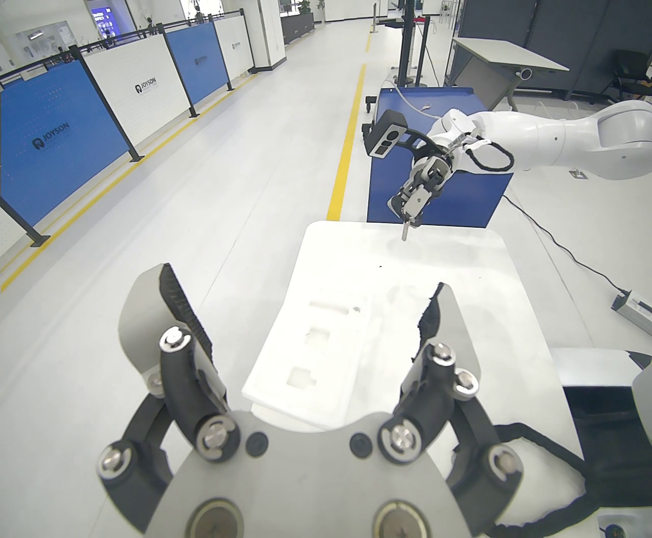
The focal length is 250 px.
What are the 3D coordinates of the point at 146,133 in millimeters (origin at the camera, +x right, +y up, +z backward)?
(-2136, 1817, -3028)

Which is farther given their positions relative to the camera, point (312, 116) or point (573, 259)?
point (312, 116)

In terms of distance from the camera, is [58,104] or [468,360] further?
[58,104]

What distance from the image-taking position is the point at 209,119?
353.4cm

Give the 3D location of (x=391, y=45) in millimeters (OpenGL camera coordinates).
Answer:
(1835, 5259, -5313)

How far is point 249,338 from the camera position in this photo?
1242 millimetres

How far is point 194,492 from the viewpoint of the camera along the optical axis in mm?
50

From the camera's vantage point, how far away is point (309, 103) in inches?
138.07

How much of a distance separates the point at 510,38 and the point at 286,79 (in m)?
3.615

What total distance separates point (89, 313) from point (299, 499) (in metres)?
1.970

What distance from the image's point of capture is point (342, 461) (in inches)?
2.12

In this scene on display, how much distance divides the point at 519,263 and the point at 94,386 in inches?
94.10

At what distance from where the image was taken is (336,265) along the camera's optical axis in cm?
70.1

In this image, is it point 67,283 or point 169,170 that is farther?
point 169,170

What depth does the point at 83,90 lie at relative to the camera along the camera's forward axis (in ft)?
7.106

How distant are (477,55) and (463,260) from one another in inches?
92.15

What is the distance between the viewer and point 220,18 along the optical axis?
408.8 centimetres
